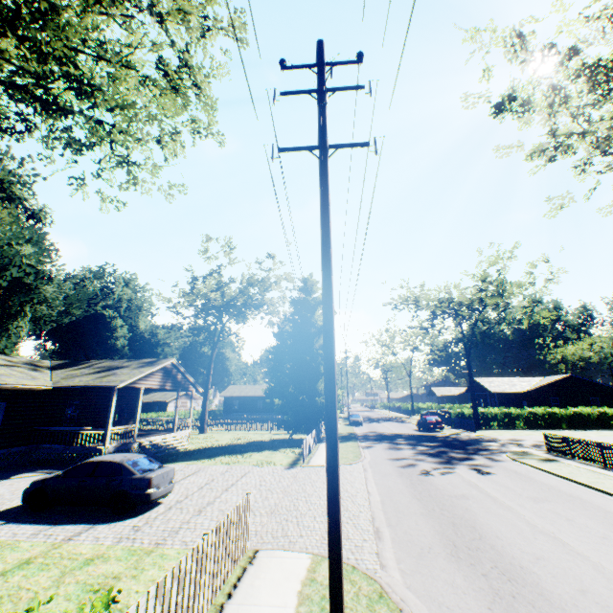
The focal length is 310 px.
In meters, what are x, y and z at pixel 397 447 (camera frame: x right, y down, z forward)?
(6.97, 10.76, 23.34)

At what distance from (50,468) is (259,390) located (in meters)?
47.2

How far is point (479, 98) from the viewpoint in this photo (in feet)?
47.5

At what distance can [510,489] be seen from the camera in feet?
40.6

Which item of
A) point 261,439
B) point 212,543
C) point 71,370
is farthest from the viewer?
point 261,439

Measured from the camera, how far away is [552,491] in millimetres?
12109

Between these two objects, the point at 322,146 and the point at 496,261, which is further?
the point at 496,261

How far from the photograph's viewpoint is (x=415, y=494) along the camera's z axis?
1181 cm

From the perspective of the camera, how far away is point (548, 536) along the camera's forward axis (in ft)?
26.7

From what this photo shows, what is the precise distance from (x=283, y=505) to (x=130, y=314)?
52231 millimetres

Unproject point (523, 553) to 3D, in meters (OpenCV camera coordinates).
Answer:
(5.15, 5.86, 7.28)

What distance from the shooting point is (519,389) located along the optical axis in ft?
142

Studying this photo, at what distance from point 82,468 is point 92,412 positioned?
583 inches

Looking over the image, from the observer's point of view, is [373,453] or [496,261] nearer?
[373,453]

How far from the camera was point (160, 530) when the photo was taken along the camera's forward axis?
8.80 meters

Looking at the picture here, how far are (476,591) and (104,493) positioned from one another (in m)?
10.8

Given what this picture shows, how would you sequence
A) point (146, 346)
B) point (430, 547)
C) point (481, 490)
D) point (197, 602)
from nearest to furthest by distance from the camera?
point (197, 602) < point (430, 547) < point (481, 490) < point (146, 346)

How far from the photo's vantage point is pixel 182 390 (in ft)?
93.5

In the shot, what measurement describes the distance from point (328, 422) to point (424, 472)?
13.4 m

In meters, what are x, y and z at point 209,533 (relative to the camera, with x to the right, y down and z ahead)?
(-1.73, 4.03, 5.45)

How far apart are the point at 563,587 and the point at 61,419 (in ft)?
84.4

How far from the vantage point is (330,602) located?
14.2 ft

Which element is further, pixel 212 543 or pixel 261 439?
pixel 261 439
